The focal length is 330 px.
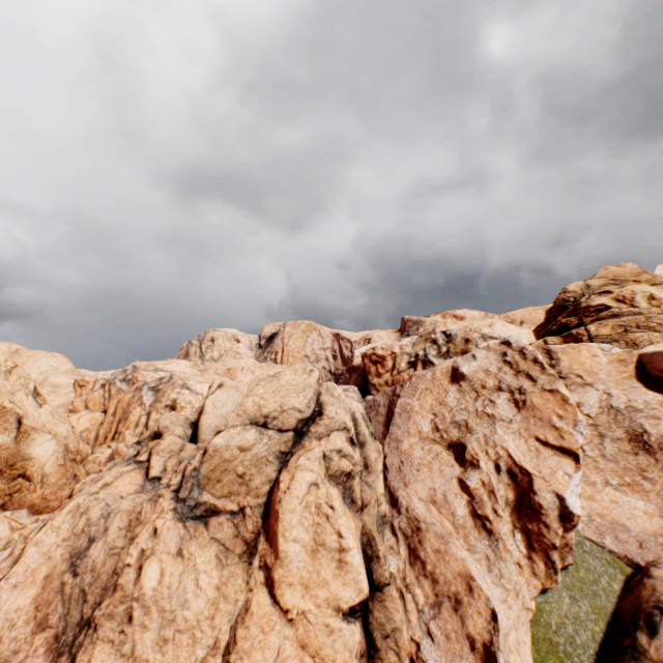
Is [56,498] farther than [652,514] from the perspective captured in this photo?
Yes

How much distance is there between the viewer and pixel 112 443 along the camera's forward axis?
48812 millimetres

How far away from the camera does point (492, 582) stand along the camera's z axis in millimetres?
7234

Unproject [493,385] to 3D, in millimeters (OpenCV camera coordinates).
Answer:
(4757, 1596, 9727)

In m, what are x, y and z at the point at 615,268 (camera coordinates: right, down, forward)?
(12.87, -2.84, 15.00)

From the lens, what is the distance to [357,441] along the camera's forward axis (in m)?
10.1

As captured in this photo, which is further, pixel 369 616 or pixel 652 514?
pixel 652 514

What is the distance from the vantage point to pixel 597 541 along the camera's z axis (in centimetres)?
786

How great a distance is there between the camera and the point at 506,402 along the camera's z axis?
363 inches

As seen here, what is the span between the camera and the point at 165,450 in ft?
33.3

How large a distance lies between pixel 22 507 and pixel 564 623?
128 ft

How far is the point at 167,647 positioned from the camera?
21.2 ft

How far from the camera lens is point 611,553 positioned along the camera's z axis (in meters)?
7.68

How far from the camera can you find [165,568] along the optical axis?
7242mm

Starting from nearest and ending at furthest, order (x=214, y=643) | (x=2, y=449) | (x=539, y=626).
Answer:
1. (x=214, y=643)
2. (x=539, y=626)
3. (x=2, y=449)

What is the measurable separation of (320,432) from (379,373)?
208ft

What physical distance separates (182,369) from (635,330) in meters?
71.6

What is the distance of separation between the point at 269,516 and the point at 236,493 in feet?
4.24

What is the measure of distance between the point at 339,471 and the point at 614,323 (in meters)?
12.7

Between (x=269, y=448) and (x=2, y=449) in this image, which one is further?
(x=2, y=449)

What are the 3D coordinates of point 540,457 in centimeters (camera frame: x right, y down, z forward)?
(508, 306, 807)

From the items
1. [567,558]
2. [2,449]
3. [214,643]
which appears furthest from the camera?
[2,449]

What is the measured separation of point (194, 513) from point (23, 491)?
104ft
